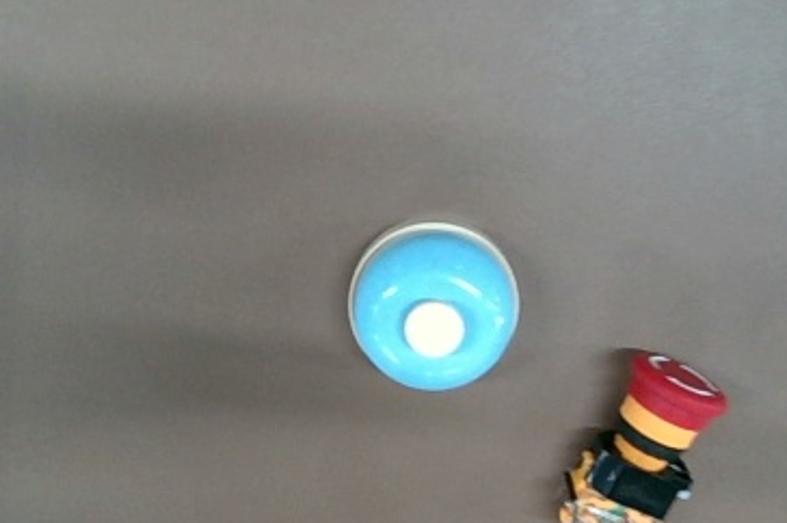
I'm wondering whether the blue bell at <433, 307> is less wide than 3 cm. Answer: no
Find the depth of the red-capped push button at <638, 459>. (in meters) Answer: 0.317
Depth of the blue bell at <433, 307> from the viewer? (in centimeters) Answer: 28.4
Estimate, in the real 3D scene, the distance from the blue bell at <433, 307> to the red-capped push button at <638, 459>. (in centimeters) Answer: 10.2
